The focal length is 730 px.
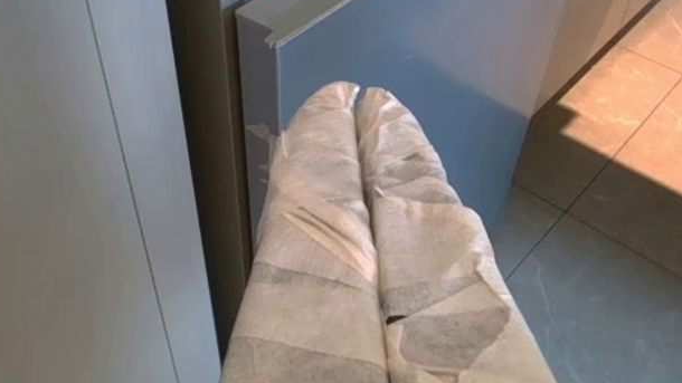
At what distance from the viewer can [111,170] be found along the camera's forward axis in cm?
58.4

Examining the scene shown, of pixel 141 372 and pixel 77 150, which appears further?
pixel 141 372

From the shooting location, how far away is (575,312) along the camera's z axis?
1341mm

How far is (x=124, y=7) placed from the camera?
0.506 m

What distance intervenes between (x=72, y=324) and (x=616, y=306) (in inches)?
40.35

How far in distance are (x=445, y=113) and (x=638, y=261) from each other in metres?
0.726

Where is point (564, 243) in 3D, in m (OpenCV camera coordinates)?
(0.426, 0.098, 1.437)

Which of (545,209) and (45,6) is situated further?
(545,209)

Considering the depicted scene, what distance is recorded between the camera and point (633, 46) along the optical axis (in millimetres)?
1852

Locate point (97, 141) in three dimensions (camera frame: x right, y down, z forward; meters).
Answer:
(-0.189, -0.039, 0.553)

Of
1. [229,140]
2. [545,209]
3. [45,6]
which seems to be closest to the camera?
[45,6]

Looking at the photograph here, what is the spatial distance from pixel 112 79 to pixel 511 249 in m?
1.030

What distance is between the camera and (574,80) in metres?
1.749

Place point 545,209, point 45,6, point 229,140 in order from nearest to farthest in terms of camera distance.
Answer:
point 45,6 → point 229,140 → point 545,209

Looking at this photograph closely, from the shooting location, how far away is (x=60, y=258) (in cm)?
58.6

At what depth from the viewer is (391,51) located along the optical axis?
690 millimetres

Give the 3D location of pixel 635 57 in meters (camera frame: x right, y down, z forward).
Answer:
(0.723, -0.333, 1.826)

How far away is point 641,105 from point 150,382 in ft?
4.374

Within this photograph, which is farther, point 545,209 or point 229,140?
point 545,209

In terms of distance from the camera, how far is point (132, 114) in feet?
1.871

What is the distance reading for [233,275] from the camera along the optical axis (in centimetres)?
83.7

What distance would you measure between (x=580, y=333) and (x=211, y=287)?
0.729 meters

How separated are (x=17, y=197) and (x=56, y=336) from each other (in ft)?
0.578
